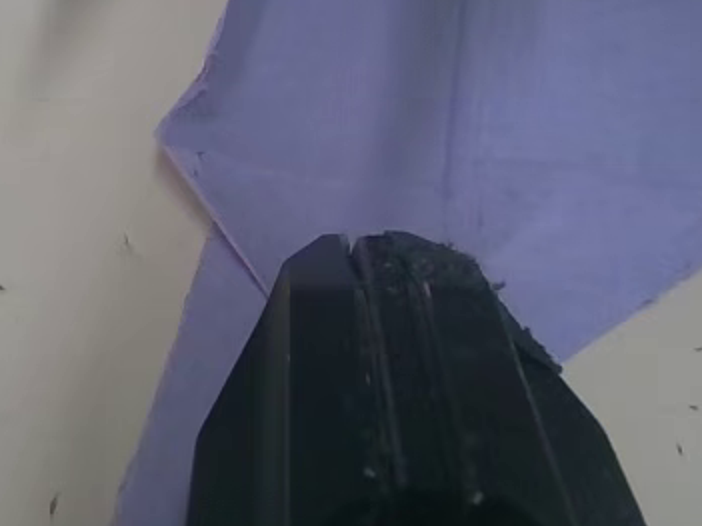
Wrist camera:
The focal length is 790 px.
Operator: How far does the spot at (x=673, y=305) lie from the point of view of this shot, in inches?
Robot: 4.5 in
Operator: How far does the spot at (x=457, y=319) lie from the point of view of this shot, in inches?
Robot: 2.7 in
Operator: How far does the spot at (x=699, y=89) lie from the point of view of this shot, in inches?
Robot: 4.7 in
Operator: How far does the spot at (x=569, y=129) lie from the point of view of this shot, in inches?
Robot: 4.3 in
Operator: How far does the spot at (x=445, y=497) lie from the point of view of this shot, in inches?
Robot: 2.2 in
